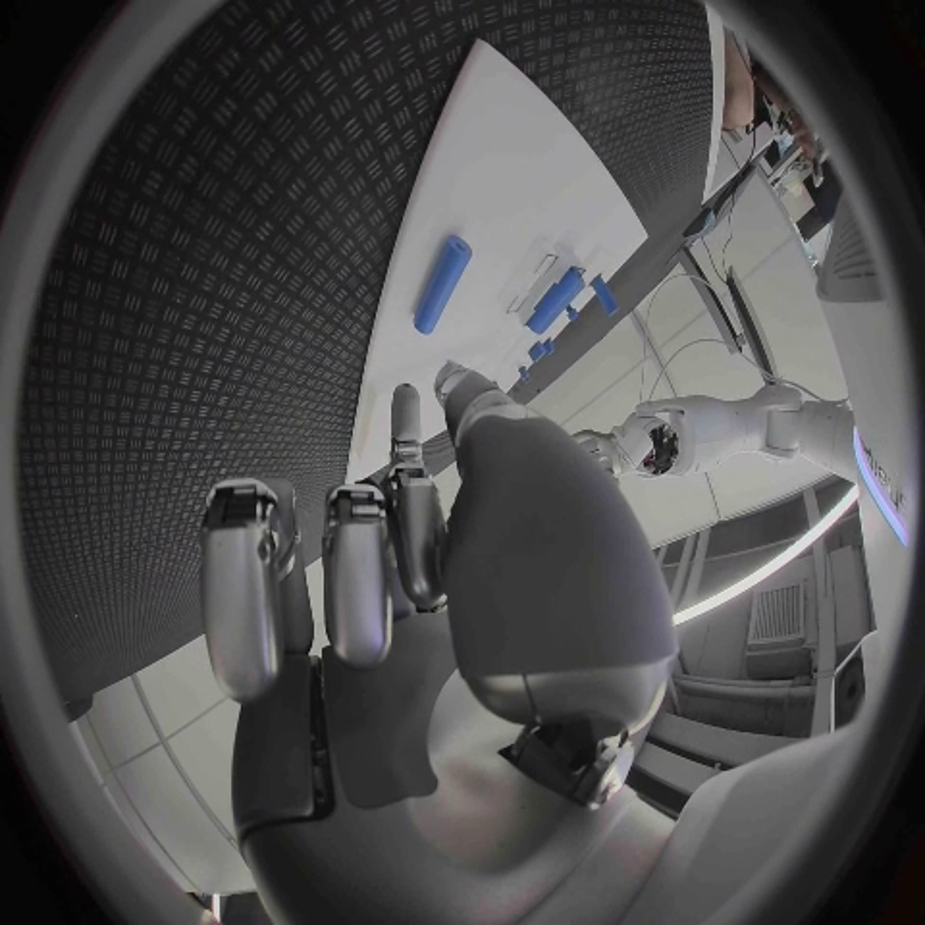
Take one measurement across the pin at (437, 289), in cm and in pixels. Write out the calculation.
Real size ≈ 4.6 cm
Opposite edges: (418, 329), (462, 241)
Size in pixels = sqrt((462 - 418)^2 + (329 - 241)^2) = 98 px
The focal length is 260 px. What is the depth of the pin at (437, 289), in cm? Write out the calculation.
Distance from the camera = focal length * real size / size in pixels = 260 * 4.6 / 98 = 12.2 cm
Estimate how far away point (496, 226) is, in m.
0.12
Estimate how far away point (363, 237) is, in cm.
8.9
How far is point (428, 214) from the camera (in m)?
0.09
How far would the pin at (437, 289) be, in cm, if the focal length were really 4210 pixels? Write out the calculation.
Distance from the camera = focal length * real size / size in pixels = 4210 * 4.6 / 98 = 197.6 cm
